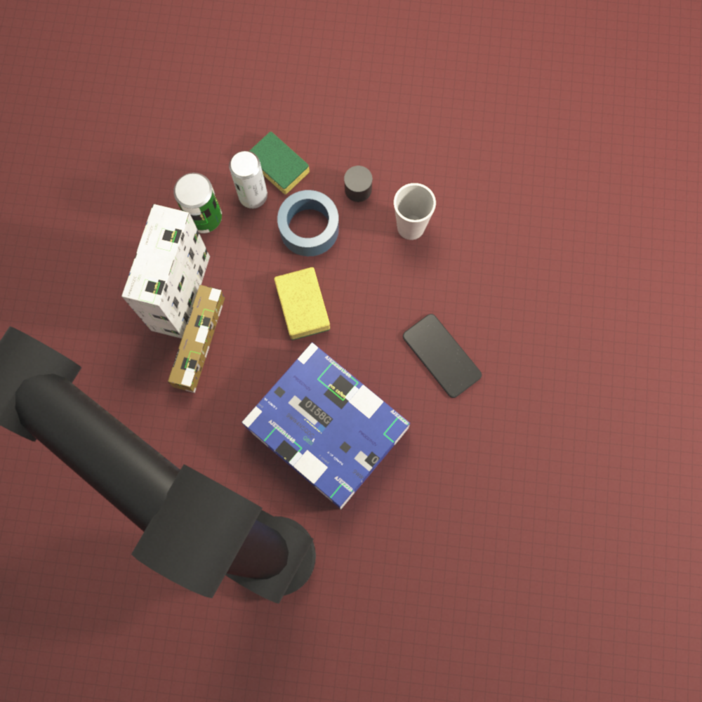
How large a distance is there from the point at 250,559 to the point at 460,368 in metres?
0.61

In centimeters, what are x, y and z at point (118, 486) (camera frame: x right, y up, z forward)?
(-25.0, -14.6, 94.6)

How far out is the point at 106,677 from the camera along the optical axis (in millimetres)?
1428

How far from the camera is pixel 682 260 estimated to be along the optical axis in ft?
5.23

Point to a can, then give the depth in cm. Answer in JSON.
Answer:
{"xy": [198, 201], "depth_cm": 149.6}

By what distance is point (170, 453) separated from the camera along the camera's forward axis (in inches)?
59.67

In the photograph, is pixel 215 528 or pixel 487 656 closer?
pixel 215 528

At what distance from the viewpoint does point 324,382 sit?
147.9 centimetres

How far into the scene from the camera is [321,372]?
58.39 inches

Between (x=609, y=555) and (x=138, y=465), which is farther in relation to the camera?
(x=609, y=555)

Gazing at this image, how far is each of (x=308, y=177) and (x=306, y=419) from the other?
47.2 centimetres

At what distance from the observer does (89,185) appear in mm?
1637

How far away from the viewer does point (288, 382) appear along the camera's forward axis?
147.9 cm

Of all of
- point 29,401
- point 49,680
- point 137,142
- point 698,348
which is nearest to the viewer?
point 29,401

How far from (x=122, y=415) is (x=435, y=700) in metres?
0.71

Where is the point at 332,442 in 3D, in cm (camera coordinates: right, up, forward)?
(-3.1, -15.2, 145.4)

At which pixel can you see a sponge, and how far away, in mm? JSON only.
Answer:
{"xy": [279, 163], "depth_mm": 1614}

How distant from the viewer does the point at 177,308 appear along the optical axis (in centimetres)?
147.7

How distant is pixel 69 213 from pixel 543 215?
87.5 centimetres
